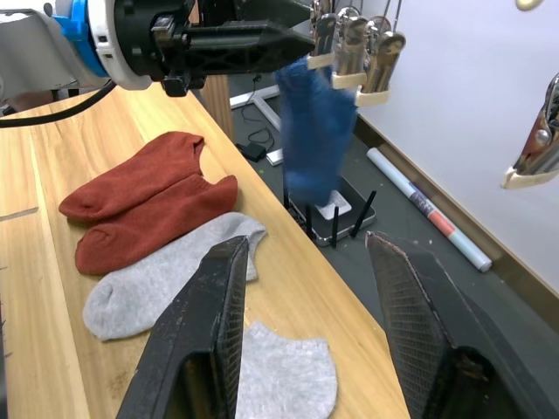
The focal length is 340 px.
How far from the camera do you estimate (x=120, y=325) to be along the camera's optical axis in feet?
1.035

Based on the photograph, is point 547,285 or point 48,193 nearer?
point 48,193

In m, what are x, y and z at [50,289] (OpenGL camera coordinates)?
(-0.236, -0.085, -0.346)

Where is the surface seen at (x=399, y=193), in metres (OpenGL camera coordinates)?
(0.434, 0.046, -1.258)

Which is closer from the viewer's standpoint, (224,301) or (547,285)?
(224,301)

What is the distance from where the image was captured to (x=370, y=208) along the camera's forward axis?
1.164m

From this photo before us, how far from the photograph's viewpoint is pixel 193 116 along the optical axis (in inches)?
21.28

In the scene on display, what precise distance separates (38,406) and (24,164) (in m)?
0.348

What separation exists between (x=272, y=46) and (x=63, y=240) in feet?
1.127

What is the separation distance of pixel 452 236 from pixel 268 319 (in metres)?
0.956

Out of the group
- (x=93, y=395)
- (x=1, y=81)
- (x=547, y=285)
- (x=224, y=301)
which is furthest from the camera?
(x=547, y=285)

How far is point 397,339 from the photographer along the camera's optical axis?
3.14 inches

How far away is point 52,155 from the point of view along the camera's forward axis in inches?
19.42

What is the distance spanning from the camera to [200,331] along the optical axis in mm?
61

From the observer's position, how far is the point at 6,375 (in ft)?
0.959

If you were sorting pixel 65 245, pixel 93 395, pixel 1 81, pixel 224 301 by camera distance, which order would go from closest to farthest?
pixel 224 301
pixel 1 81
pixel 93 395
pixel 65 245

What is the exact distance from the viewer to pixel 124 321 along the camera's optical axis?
317 millimetres

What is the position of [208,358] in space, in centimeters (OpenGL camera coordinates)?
(-1.3, -2.6, -5.9)

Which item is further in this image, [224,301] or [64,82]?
[64,82]

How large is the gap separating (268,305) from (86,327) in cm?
17.2

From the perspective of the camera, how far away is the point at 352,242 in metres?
1.107

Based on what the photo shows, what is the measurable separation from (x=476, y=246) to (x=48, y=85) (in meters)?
1.155

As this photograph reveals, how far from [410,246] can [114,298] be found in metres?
0.325
